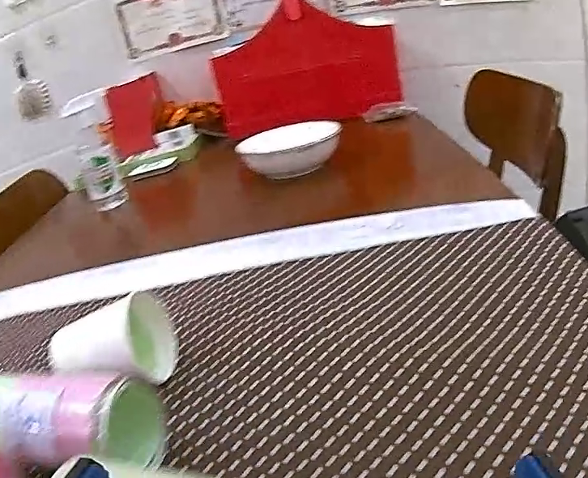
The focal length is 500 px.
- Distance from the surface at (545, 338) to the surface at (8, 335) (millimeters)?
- around 552 millimeters
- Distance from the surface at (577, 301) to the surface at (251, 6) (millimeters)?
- around 1117 millimeters
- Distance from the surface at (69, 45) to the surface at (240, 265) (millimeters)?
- around 1073 millimeters
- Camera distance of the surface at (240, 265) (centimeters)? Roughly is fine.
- around 53 centimeters
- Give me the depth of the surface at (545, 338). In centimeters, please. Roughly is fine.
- around 33 centimeters
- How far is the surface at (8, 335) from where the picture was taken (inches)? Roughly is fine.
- around 20 inches
